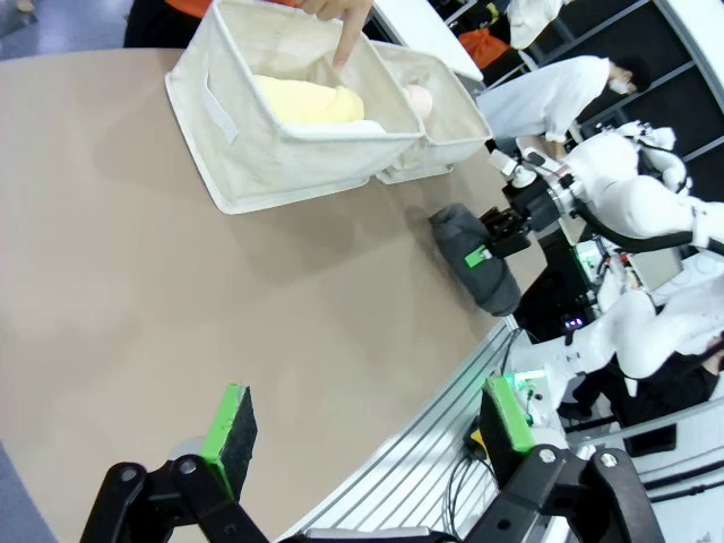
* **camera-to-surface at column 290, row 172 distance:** 42 cm.
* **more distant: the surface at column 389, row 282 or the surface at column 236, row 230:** The surface at column 389, row 282.
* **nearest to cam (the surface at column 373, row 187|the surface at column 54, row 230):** The surface at column 54, row 230.
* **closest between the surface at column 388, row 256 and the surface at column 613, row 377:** The surface at column 388, row 256.
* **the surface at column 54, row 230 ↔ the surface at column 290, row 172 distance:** 25 cm.
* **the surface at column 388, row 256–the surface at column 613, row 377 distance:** 224 cm.
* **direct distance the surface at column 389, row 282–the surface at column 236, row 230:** 24 cm.
